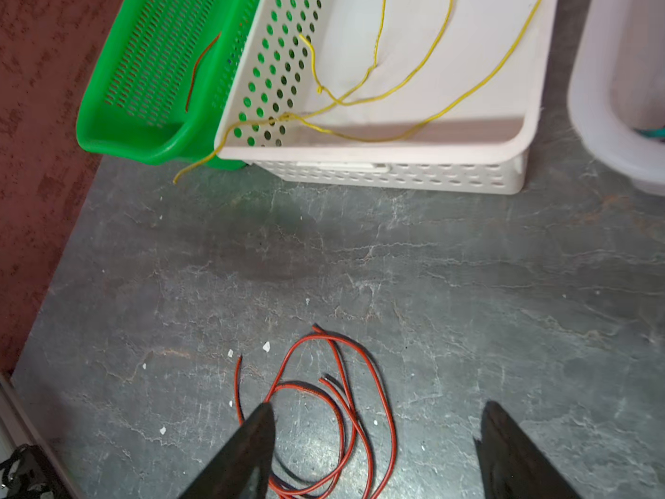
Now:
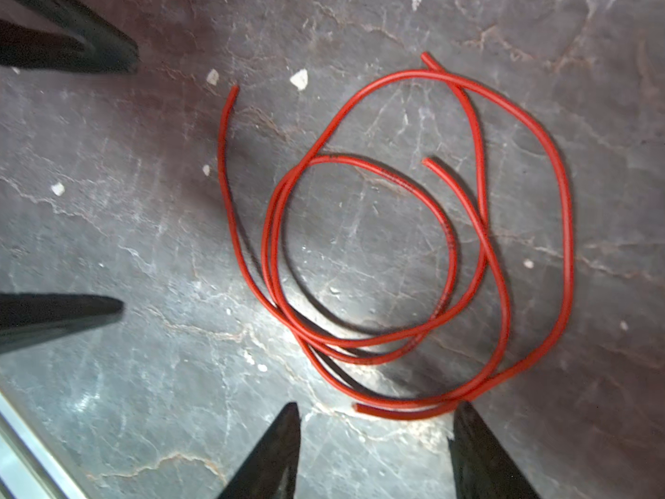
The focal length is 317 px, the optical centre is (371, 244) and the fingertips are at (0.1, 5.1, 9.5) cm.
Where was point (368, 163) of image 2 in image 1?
[299, 384]
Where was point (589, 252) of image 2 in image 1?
[399, 409]
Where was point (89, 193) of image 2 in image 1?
[177, 429]
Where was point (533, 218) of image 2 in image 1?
[372, 397]
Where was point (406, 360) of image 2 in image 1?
[332, 496]
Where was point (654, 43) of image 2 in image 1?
[398, 301]
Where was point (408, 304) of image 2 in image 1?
[327, 460]
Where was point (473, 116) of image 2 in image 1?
[338, 351]
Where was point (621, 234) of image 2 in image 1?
[409, 396]
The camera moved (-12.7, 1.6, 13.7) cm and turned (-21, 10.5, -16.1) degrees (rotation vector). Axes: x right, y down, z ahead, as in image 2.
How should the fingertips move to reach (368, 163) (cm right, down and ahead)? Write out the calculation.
In image 1: (299, 384)
Lens distortion: small
Without the rotation = (299, 384) rotated by (21, -10.5, 16.1) degrees = (222, 233)
Shift in x = 222 - 368 = -146 px
Pixels from centre = 222 - 371 = -149 px
Depth = (focal length * move right - pixels from centre * move ahead) / shift = (317 * (-12.7) - (-149) * 13.7) / (-146) = (-4025.9 - (-2041.3)) / (-146) = -1984.6 / (-146) = 13.6 cm
Right of the camera ~ -0.1 cm
Down from the camera ~ -3.2 cm
Offset = (right, down, depth) - fingertips = (-0.1, -3.2, 13.6) - (0.1, 5.1, 9.5) = (-0.2, -8.3, 4.1) cm
Between the fingers? no
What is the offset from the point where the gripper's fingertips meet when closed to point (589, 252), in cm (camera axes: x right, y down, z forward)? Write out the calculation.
In image 1: (399, 409)
Lens distortion: small
Without the rotation = (399, 409) rotated by (21, -10.5, 16.1) degrees = (314, 276)
Shift in x = 314 - 589 = -275 px
Pixels from centre = 314 - 371 = -57 px
Depth = (focal length * move right - pixels from centre * move ahead) / shift = (317 * (-12.7) - (-57) * 13.7) / (-275) = (-4025.9 - (-780.9)) / (-275) = -3245 / (-275) = 11.8 cm
Right of the camera = (x - centre x) * depth / focal length = (589 - 371) * 11.8 / 317 = 8.1 cm
Down from the camera = (y - centre y) * depth / focal length = (252 - 244) * 11.8 / 317 = 0.3 cm
Offset = (right, down, depth) - fingertips = (8.1, 0.3, 11.8) - (0.1, 5.1, 9.5) = (8.0, -4.8, 2.3) cm
Between the fingers? no
